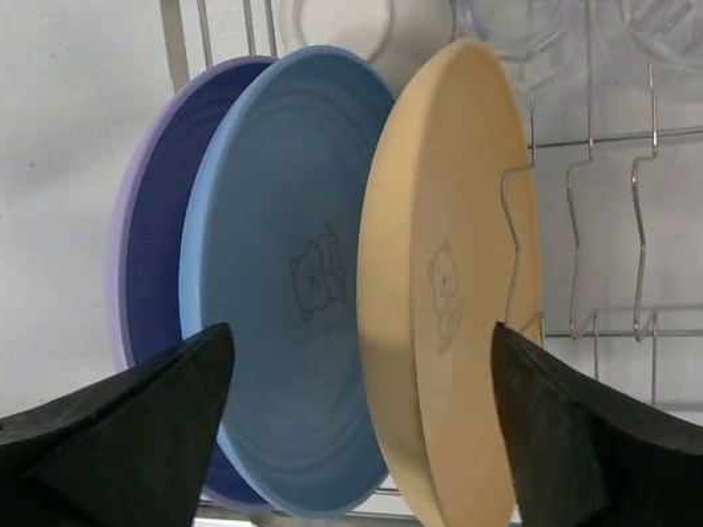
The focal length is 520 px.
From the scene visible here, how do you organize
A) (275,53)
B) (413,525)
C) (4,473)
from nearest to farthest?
(4,473) < (275,53) < (413,525)

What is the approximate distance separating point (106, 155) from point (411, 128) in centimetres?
31.2

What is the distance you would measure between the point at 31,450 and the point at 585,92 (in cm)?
30.8

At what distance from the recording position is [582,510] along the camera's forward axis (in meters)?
0.080

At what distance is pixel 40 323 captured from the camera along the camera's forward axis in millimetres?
446

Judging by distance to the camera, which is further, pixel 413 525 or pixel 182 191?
pixel 413 525

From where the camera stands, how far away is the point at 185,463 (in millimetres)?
119

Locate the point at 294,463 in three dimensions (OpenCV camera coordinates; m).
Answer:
(-0.020, 0.071, 0.183)

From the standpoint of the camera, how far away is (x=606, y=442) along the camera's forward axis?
0.237 ft

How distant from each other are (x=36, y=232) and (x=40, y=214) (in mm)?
16

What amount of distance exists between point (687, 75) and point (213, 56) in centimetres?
29.0

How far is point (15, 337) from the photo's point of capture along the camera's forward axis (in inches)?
18.02

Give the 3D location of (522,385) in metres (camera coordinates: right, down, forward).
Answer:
(0.038, 0.027, 0.114)

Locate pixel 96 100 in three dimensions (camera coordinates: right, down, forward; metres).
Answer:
(-0.187, -0.120, 0.393)

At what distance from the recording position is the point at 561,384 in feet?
0.317

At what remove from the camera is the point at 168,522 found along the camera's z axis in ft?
0.357

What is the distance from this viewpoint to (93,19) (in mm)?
382

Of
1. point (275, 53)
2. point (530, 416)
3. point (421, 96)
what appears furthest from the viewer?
point (275, 53)

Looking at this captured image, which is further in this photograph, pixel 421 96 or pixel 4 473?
pixel 421 96

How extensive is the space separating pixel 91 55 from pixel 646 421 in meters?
0.426

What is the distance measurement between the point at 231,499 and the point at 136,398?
93 millimetres

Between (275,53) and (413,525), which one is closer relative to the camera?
(275,53)

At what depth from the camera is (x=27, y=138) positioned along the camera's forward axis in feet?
1.370
